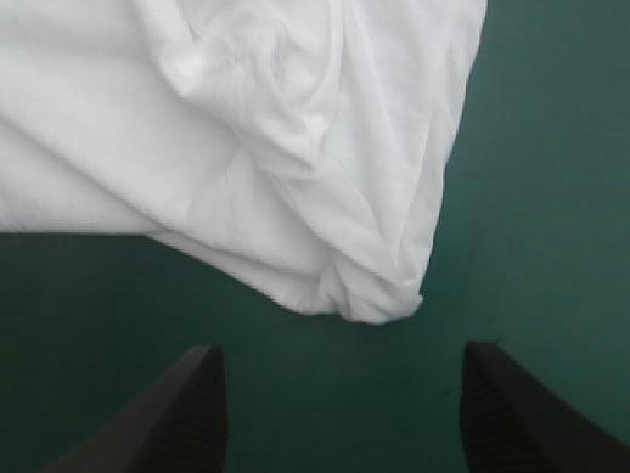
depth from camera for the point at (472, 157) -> approx. 25.9 cm
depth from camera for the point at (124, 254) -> approx. 27.7 cm
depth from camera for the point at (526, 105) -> approx. 25.5 cm
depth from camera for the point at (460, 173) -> approx. 26.0 cm
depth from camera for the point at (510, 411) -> approx. 9.1 cm
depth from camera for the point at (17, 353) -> approx. 28.6 cm
